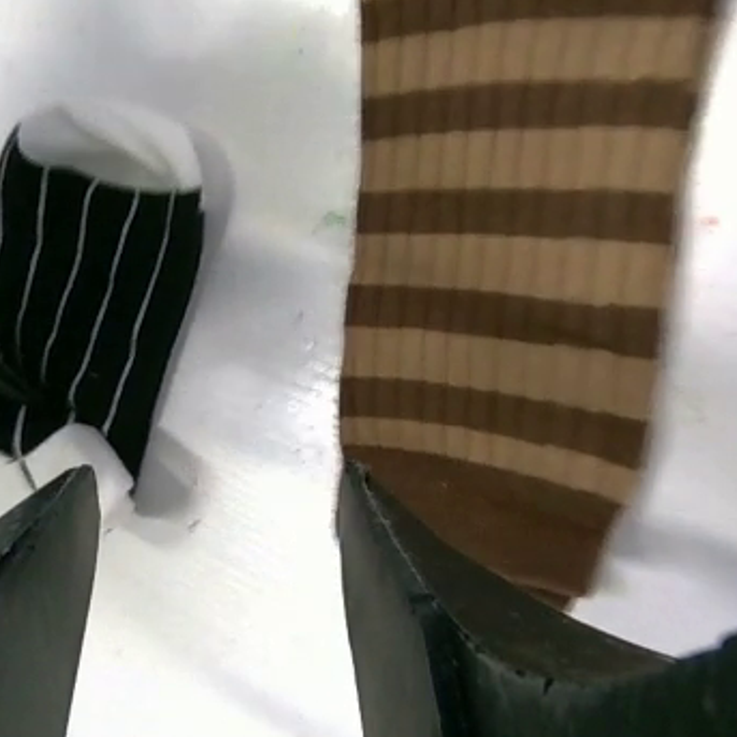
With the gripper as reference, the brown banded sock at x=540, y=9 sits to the right.
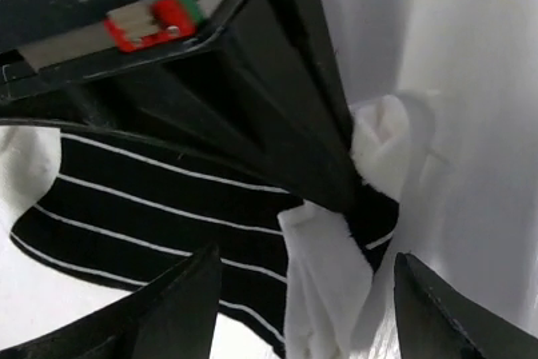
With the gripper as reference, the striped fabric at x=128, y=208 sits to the left.
